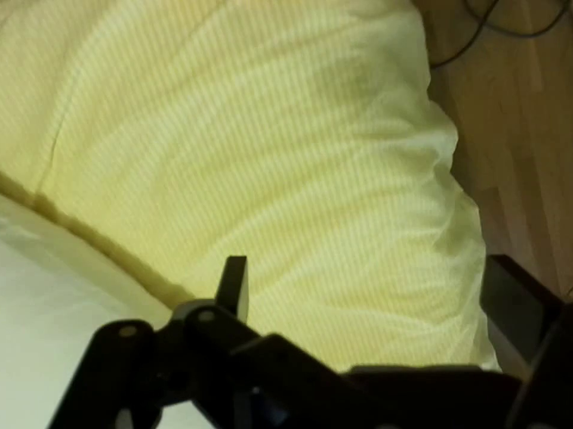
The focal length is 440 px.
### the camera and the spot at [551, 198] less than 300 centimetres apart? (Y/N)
Y

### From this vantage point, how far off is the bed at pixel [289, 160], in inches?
18.6 inches

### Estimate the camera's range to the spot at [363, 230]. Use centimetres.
51.3 centimetres

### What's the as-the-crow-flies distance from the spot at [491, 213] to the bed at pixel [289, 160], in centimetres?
113.1 centimetres

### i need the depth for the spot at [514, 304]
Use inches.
5.5 inches

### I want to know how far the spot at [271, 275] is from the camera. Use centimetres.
54.6 centimetres

